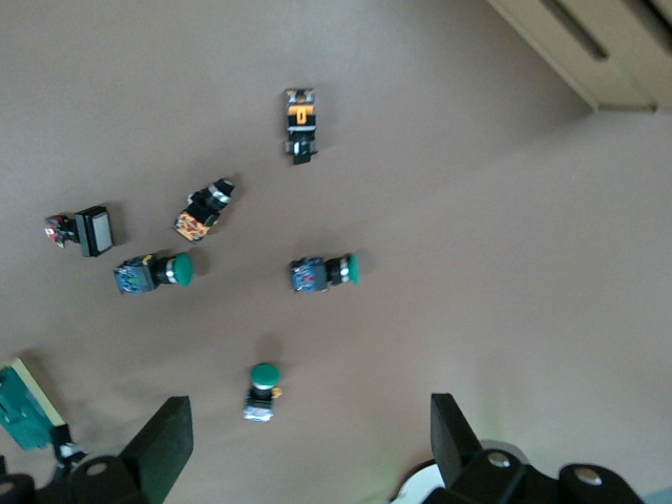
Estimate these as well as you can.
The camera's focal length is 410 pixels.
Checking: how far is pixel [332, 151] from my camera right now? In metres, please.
about 0.458 m

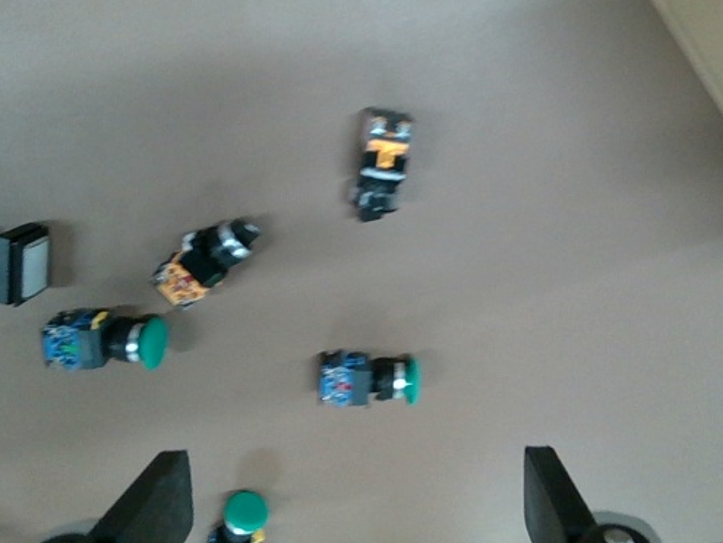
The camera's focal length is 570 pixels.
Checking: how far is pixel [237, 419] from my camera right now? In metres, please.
about 0.485 m

